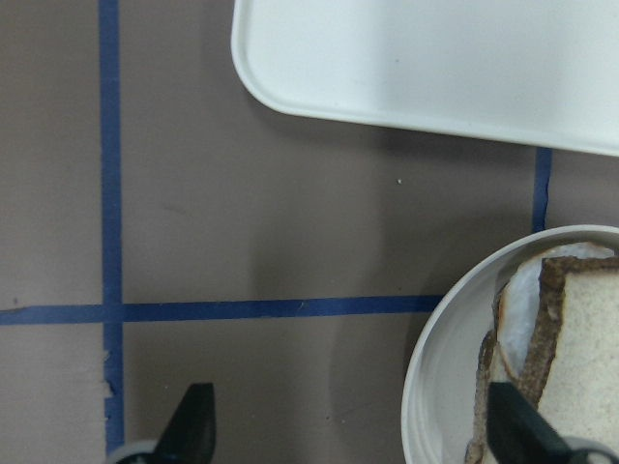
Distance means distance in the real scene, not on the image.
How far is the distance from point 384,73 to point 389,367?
0.543ft

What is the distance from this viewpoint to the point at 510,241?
263mm

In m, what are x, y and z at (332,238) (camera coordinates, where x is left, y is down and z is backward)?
(-0.011, 0.002, -0.250)

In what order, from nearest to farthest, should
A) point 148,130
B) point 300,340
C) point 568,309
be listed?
point 568,309 < point 148,130 < point 300,340

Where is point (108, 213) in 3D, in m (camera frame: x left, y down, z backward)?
(0.106, -0.011, -0.234)

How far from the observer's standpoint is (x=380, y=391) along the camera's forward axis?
0.859ft

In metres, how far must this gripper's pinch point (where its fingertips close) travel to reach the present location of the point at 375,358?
0.103

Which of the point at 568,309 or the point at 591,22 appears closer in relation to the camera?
the point at 568,309

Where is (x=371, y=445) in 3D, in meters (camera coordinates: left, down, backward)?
(-0.035, 0.125, -0.265)

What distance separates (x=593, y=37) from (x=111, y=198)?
11.12 inches

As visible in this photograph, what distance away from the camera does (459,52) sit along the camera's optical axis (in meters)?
0.246

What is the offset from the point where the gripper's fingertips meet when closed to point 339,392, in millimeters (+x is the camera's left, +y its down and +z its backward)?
(-4, 34, -99)

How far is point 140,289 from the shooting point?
0.239 metres

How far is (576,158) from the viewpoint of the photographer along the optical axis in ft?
0.864

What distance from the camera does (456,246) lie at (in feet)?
0.849

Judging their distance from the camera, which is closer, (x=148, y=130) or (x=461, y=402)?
(x=148, y=130)

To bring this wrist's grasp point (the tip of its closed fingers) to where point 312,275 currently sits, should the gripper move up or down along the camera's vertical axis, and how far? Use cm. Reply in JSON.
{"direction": "up", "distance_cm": 3.4}

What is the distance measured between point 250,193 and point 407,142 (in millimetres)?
91

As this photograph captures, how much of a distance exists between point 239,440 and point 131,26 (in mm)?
230

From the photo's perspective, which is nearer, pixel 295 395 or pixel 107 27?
pixel 107 27

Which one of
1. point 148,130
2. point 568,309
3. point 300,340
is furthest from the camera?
point 300,340

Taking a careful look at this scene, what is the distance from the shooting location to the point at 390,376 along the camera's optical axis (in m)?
0.262

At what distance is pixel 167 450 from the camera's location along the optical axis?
0.111 metres

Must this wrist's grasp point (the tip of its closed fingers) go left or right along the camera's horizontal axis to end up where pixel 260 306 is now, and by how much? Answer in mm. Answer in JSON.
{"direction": "left", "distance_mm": 41}

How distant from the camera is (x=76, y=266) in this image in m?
0.234

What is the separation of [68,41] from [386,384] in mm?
251

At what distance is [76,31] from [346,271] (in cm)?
18.6
